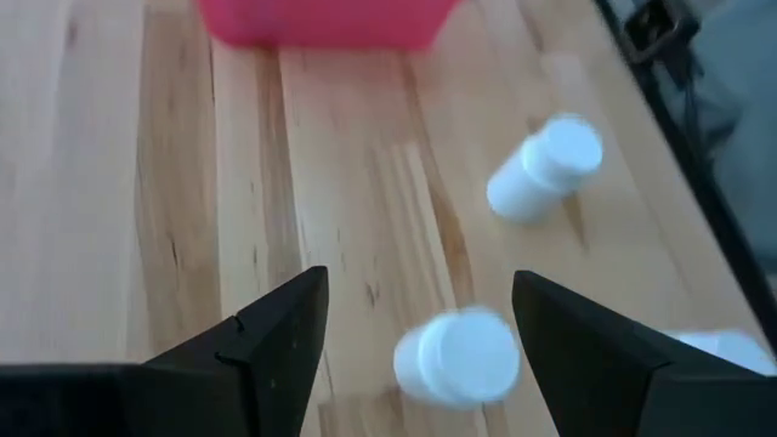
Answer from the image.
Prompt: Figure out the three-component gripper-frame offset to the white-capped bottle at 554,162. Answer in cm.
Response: 7.8 right, then 1.3 up, then 11.6 forward

